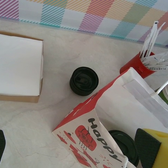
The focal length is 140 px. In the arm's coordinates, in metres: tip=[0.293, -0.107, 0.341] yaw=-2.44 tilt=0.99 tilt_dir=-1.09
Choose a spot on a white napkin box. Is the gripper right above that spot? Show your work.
White napkin box: pixel (0, 63)
Going straight down, the gripper lands at: (31, 153)
Error right in the image ≈ -0.116 m
Error up in the image ≈ 0.227 m
Image right, in the arm's axes = (cos(yaw), sin(yaw)) = (cos(-2.44), sin(-2.44)) = (-0.764, -0.645)
Image up, in the arm's axes = (-sin(yaw), cos(yaw)) = (0.645, -0.764)
Move = error right · image right + error up · image up = -0.116 · (-0.764, -0.645) + 0.227 · (0.645, -0.764) = (0.235, -0.099) m
Goal = tip + move = (0.293, -0.107) + (0.235, -0.099) = (0.528, -0.206) m
Distance to move = √(0.235² + (-0.099)²) = 0.255 m
Lined up (within 0.02 m)? 0.255 ≥ 0.02, so no
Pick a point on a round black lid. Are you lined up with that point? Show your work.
Round black lid: pixel (123, 145)
Going straight down, the gripper lands at: (31, 153)
Error right in the image ≈ 0.185 m
Error up in the image ≈ 0.013 m
Image right, in the arm's axes = (cos(yaw), sin(yaw)) = (cos(-2.44), sin(-2.44)) = (-0.764, -0.645)
Image up, in the arm's axes = (-sin(yaw), cos(yaw)) = (0.645, -0.764)
Move = error right · image right + error up · image up = 0.185 · (-0.764, -0.645) + 0.013 · (0.645, -0.764) = (-0.133, -0.129) m
Goal = tip + move = (0.293, -0.107) + (-0.133, -0.129) = (0.160, -0.236) m
Distance to move = √((-0.133)² + (-0.129)²) = 0.185 m
Lined up (within 0.02 m)? 0.185 ≥ 0.02, so no
